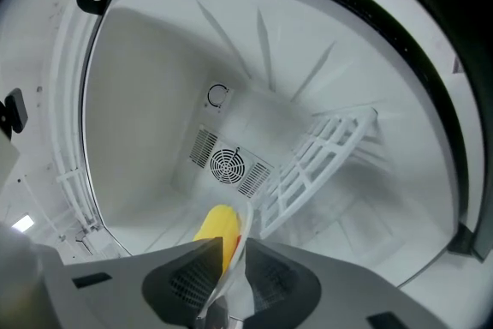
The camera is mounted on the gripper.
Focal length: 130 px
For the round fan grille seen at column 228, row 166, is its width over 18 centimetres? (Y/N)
N
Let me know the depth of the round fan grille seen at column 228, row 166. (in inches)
11.2 inches
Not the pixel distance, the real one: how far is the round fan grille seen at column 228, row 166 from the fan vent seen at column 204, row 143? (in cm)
7.4 centimetres
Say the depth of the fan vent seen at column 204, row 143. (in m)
0.283 metres
